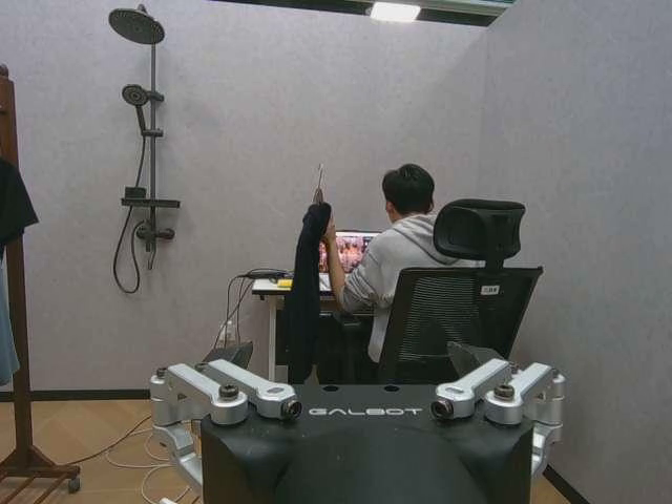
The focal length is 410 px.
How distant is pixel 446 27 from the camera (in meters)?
2.284

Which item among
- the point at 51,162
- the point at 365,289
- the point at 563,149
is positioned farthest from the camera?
the point at 51,162

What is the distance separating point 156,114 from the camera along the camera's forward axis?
2167mm

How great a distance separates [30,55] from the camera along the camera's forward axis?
2.065m

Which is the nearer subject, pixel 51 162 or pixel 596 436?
pixel 596 436

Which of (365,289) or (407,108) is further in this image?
(407,108)

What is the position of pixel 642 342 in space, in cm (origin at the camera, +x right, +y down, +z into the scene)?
(99.6, 28.2, 131.1)

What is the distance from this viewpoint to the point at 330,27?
7.322 ft

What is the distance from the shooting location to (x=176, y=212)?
2.230 metres

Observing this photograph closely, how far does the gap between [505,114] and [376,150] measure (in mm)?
696

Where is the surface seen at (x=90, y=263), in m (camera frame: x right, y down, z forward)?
(-1.295, 0.043, 2.200)

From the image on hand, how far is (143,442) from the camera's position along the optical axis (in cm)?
188.5

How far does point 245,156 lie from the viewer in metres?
2.245

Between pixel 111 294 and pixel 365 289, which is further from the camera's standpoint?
pixel 111 294

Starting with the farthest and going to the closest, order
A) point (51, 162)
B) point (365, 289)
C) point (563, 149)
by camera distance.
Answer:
1. point (51, 162)
2. point (563, 149)
3. point (365, 289)

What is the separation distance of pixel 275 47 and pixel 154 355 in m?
1.816

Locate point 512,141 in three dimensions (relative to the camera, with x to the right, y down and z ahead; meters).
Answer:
(0.912, -0.574, 2.063)

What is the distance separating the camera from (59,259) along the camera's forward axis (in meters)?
2.178

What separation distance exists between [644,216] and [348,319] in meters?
1.020

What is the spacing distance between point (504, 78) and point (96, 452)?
105.20 inches

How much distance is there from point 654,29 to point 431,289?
109.9cm

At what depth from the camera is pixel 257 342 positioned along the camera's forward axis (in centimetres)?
230.5

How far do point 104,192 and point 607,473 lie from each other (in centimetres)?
254.9
